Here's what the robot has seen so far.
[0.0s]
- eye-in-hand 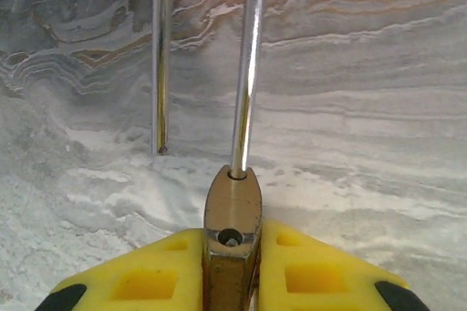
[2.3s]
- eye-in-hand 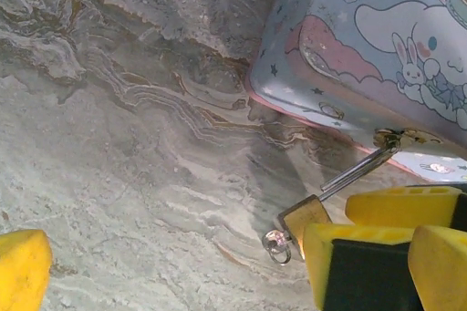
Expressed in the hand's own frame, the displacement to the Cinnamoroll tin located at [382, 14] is eight centimetres right, four centimetres up and eleven centimetres forward.
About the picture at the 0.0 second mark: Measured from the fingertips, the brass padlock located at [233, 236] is two centimetres away.
